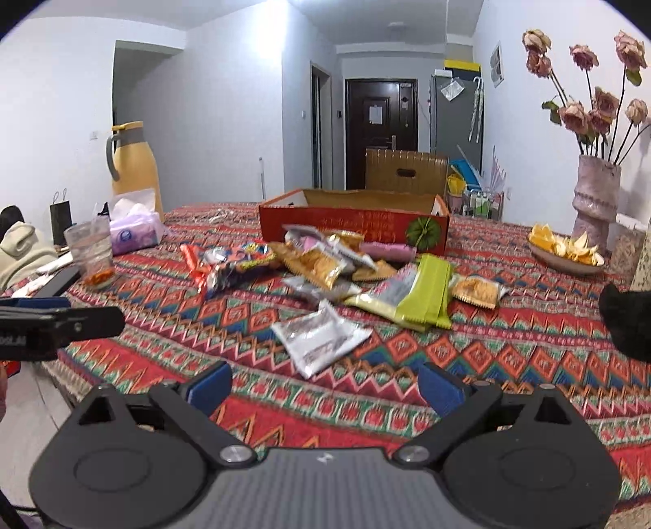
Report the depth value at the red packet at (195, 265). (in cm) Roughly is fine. 37 cm
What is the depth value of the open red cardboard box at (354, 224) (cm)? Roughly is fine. 49 cm
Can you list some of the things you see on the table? There is a red box, a pile of snack packets, a clear plastic cup, a yellow jug, a tissue pack, a plate of orange peels and a vase of flowers.
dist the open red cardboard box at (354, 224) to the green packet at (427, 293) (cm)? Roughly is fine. 22 cm
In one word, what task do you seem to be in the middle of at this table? Tidying
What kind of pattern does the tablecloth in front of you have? It has bands of geometric shapes such as diamonds and zigzags, mostly on red.
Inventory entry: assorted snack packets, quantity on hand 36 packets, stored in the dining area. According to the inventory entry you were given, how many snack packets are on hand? 36 packets
